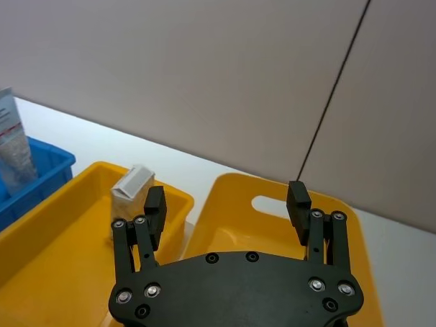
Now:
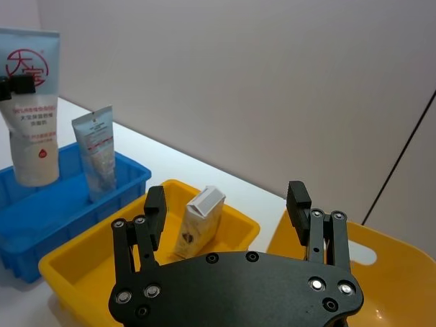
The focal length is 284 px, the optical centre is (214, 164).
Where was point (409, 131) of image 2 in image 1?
[327, 88]
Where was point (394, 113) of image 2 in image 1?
[313, 71]
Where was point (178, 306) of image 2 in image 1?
on the gripper
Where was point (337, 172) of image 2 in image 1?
[267, 134]
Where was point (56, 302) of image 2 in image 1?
out of view
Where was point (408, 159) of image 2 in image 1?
[328, 115]
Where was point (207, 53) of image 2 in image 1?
[121, 18]
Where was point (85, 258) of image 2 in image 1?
[6, 262]
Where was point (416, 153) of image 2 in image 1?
[335, 108]
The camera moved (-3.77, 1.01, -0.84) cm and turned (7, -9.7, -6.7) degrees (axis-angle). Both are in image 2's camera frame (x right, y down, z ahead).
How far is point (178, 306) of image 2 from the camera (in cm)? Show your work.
Same point in image 1: it moves with the camera, so can't triangulate
Depth by eye ≈ 10.2 cm
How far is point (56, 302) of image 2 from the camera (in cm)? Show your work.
Same point in image 1: out of view, so can't triangulate
Depth by eye ≈ 35.6 cm
